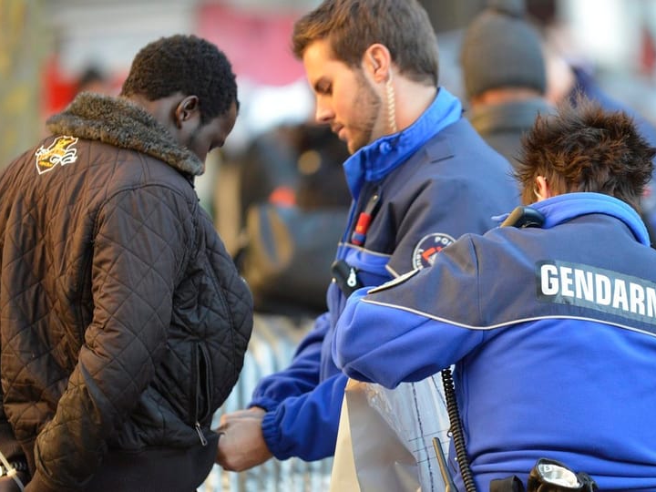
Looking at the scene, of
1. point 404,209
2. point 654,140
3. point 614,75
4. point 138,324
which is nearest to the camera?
point 138,324

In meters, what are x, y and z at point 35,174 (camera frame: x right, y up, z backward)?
(-0.70, 0.17, -5.73)

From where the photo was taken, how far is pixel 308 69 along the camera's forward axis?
6.95 m

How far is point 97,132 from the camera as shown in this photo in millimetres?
5670

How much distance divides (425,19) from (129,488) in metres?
1.86

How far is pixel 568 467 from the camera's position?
190 inches

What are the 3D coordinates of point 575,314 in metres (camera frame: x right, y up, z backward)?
(0.51, -0.14, -4.90)

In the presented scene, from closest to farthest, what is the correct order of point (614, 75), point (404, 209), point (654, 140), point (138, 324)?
1. point (138, 324)
2. point (404, 209)
3. point (654, 140)
4. point (614, 75)

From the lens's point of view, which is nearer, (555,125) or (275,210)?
(555,125)

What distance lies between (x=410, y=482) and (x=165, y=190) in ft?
3.24

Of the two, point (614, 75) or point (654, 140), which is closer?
point (654, 140)

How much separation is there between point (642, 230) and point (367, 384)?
0.91m

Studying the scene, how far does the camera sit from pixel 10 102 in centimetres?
1147

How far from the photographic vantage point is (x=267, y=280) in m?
11.2

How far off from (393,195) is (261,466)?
3326 mm

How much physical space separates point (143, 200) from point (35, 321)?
0.47m

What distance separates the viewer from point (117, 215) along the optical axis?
17.7 feet

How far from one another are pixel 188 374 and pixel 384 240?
0.99 m

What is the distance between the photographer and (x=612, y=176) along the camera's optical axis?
17.6 ft

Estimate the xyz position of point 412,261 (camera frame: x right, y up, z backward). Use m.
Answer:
(0.22, -0.04, -6.19)

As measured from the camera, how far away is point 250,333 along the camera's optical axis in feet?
19.9

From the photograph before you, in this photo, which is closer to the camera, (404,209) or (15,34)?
(404,209)

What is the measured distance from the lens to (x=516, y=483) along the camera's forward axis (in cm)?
489
